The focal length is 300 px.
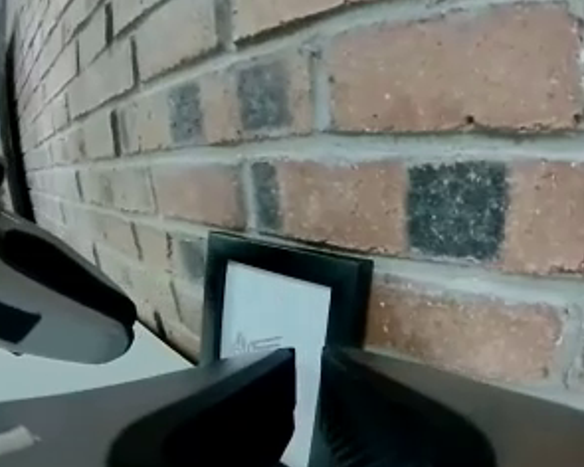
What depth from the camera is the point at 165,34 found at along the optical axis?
19.1 cm

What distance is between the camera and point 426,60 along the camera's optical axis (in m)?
0.102

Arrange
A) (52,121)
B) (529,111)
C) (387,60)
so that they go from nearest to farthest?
1. (529,111)
2. (387,60)
3. (52,121)

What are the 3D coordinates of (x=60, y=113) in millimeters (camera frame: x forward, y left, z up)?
(405, 385, 188)

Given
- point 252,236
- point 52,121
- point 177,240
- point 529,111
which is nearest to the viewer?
point 529,111

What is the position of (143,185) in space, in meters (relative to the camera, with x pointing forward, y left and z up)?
(0.270, 0.143, 0.045)

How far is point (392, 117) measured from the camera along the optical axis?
0.389ft

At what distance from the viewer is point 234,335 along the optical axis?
0.653ft

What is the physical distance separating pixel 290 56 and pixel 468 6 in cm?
8.7

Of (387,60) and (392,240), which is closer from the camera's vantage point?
(387,60)

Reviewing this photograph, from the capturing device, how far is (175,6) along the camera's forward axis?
17.7cm

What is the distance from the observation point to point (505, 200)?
101 millimetres

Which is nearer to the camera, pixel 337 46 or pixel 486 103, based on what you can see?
pixel 486 103

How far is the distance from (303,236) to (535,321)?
124mm

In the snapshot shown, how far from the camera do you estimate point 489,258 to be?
112 millimetres

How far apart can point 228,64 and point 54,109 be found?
0.476 metres

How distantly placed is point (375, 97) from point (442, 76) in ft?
0.100

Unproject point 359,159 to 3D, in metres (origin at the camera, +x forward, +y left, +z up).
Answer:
(0.134, -0.031, 0.035)

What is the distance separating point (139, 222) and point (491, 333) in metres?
0.316

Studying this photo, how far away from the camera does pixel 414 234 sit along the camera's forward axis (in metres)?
0.130

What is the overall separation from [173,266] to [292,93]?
0.203 metres

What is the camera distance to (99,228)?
394mm

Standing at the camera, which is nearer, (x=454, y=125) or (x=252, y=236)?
(x=454, y=125)
